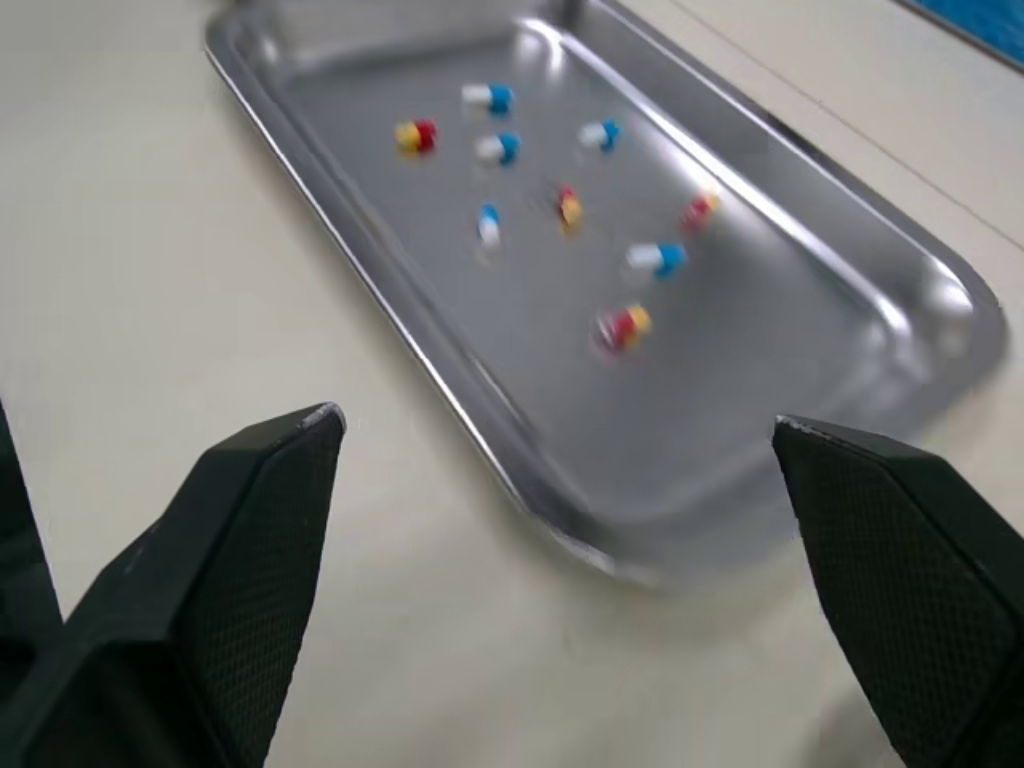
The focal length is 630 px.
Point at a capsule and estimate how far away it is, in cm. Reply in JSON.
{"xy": [496, 96], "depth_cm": 28.9}
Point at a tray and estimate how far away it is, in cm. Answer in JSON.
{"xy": [816, 304], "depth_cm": 24.6}
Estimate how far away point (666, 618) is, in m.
0.164
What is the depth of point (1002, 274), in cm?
27.8
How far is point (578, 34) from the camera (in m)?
0.334
